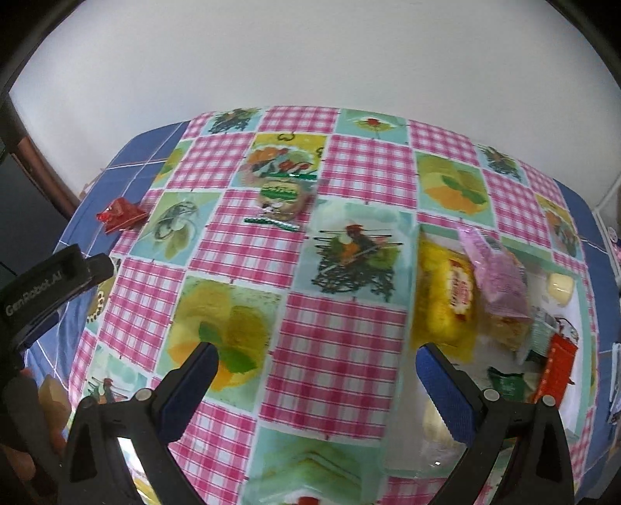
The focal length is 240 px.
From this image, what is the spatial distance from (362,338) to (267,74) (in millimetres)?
446

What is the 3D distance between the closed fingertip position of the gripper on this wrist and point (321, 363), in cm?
8.2

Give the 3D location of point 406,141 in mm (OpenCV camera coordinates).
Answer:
(143, -205, 312)

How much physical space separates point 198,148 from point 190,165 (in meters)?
0.044

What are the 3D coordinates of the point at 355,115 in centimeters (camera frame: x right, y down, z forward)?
(6.9, -26.9, 33.8)

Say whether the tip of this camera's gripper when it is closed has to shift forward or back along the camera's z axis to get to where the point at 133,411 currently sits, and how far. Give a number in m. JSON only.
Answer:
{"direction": "back", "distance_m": 0.078}

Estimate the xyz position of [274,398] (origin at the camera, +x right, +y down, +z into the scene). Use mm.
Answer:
(-35, 109, 187)

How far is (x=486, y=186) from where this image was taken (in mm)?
273

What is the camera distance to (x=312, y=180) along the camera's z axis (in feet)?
0.908

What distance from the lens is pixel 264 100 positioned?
35.9 centimetres

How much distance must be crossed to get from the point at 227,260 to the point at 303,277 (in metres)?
0.087

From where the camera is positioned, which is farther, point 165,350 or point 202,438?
point 165,350

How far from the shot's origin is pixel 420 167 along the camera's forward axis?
28.9 cm

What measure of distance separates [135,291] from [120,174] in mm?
351

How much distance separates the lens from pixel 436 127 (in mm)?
330

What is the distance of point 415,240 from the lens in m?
0.213

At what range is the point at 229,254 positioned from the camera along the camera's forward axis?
25.3 centimetres

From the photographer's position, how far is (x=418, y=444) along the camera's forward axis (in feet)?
0.514

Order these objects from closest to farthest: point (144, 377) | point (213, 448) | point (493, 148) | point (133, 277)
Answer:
point (213, 448), point (144, 377), point (133, 277), point (493, 148)

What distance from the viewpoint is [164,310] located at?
228 mm

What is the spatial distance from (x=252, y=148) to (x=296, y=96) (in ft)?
0.467

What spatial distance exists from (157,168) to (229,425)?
44.1 cm

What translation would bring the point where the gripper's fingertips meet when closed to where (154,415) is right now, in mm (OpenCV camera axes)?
(-52, 9, -76)

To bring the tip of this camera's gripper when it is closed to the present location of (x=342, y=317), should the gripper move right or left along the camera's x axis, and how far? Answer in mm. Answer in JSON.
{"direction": "right", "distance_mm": 24}

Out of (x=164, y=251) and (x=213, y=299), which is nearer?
(x=213, y=299)

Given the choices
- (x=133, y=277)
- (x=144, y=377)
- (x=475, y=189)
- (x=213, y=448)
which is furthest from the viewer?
(x=475, y=189)
